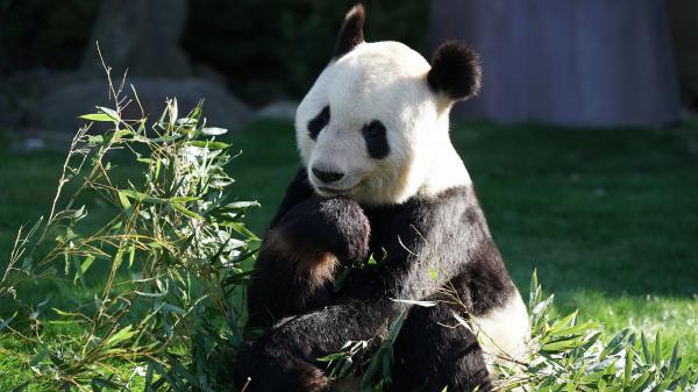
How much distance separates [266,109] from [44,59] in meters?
4.02

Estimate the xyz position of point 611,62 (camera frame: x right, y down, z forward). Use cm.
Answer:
(326, -166, 1227)

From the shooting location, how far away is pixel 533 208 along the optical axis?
923 cm

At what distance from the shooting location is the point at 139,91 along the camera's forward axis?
1120cm

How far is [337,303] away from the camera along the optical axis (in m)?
3.79

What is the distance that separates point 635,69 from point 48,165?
722 cm

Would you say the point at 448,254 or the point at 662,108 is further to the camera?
the point at 662,108

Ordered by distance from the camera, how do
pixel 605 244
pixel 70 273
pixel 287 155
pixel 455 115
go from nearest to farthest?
1. pixel 70 273
2. pixel 605 244
3. pixel 287 155
4. pixel 455 115

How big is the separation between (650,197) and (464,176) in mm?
6096

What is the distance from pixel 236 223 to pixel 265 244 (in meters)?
0.35

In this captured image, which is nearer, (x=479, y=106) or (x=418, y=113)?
(x=418, y=113)

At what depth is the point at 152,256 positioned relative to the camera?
3.97 metres

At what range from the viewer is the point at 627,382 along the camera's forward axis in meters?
3.76

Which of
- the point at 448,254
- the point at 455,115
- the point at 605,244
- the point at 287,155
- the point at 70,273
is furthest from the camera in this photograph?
the point at 455,115

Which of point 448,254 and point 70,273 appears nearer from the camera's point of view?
point 448,254

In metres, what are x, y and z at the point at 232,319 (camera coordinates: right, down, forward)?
(-0.48, 0.50, 4.03)

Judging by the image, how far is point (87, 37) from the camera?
14344 mm

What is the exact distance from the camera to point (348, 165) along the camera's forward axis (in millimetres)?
3680

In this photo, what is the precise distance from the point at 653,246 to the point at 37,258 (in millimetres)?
4878

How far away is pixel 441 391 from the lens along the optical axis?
375 centimetres

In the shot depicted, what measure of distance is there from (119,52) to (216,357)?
29.6 ft

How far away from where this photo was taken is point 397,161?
3.79 m

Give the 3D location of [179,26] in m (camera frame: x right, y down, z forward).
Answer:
(-2.23, -2.24, 13.05)
